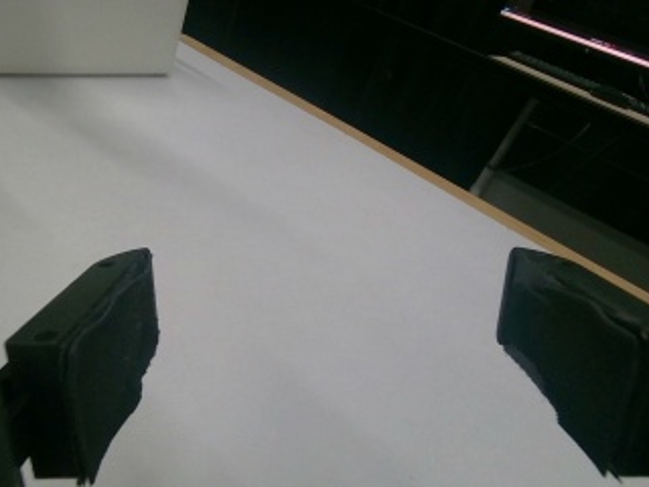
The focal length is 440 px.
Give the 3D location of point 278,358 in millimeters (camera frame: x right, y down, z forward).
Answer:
(-22, 53, 204)

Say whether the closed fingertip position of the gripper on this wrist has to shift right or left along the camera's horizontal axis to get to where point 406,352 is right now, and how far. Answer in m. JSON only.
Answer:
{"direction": "right", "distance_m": 0.044}

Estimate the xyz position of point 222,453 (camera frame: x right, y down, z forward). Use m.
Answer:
(-0.037, 0.076, 0.157)

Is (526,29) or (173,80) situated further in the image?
(526,29)

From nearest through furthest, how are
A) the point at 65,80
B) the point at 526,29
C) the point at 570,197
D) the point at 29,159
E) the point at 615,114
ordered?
the point at 29,159
the point at 65,80
the point at 615,114
the point at 526,29
the point at 570,197

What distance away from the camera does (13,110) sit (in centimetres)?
29.2

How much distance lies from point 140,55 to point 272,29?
1.379 metres

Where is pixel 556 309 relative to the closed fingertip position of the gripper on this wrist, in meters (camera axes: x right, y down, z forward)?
(0.042, 0.005, -0.031)

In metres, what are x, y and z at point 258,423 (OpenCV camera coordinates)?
(-0.026, 0.071, 0.173)

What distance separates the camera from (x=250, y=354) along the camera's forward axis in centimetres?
19.9

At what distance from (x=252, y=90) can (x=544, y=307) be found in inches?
19.54

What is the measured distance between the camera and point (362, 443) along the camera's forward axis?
18.4 cm

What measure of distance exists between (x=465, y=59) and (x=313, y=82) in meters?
0.710

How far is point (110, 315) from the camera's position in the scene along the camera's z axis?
0.070 metres

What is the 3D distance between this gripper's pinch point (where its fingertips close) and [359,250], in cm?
19.7

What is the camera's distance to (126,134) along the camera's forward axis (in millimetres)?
323

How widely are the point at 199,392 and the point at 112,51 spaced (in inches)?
13.72

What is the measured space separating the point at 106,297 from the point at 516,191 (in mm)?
1833

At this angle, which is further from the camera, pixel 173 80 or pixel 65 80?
pixel 173 80

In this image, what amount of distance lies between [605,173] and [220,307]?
1819 millimetres

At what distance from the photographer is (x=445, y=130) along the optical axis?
169.1 centimetres

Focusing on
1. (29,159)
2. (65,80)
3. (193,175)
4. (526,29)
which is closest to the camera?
(29,159)

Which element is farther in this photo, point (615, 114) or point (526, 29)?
point (526, 29)

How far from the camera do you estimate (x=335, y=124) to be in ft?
1.924

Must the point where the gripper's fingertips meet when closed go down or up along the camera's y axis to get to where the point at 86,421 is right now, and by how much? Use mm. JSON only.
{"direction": "down", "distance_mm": 20}

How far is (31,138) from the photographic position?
272 millimetres

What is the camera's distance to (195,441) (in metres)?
0.157
